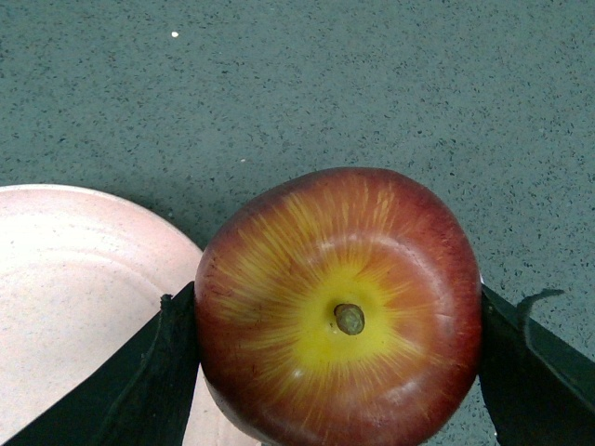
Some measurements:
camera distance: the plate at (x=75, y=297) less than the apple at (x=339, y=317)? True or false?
False.
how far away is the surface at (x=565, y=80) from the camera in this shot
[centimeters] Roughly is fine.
29 centimeters.
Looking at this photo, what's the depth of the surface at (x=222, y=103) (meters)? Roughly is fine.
0.25 meters.
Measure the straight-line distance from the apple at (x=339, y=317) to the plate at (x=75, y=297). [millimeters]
174 millimeters.
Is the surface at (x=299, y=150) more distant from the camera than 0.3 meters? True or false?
False.
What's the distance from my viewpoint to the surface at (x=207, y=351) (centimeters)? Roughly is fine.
8 centimeters.
